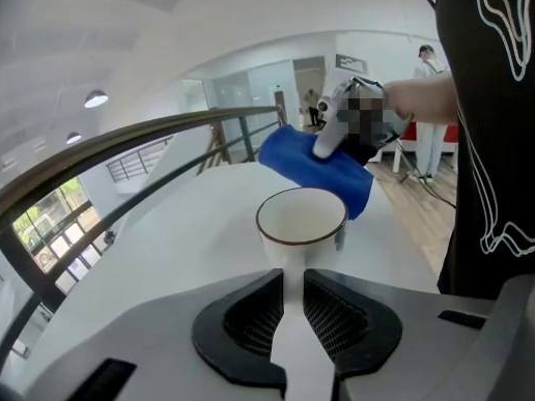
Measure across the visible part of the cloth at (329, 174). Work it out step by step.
Real span ≈ 13.6 cm
Edges: (269, 137), (368, 198)
Apparent span = √((368 − 269)² + (198 − 137)²) = 116 px
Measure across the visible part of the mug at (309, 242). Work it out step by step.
Real span ≈ 6.3 cm
Edges: (269, 256), (345, 231)
Apparent span = √((345 − 269)² + (256 − 231)²) = 80 px
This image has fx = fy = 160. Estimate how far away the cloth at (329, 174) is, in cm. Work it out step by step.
Distance from the camera = focal length × real span / apparent span = 160 × 13.6 / 116 = 18.8 cm
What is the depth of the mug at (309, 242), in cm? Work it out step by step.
Distance from the camera = focal length × real span / apparent span = 160 × 6.3 / 80 = 12.6 cm
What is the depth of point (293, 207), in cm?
14.1
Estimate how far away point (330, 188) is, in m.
0.174
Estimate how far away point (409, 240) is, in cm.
19.1
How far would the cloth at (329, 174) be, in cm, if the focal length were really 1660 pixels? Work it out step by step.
Distance from the camera = focal length × real span / apparent span = 1660 × 13.6 / 116 = 194.6 cm
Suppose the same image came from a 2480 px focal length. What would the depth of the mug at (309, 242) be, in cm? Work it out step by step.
Distance from the camera = focal length × real span / apparent span = 2480 × 6.3 / 80 = 195.3 cm
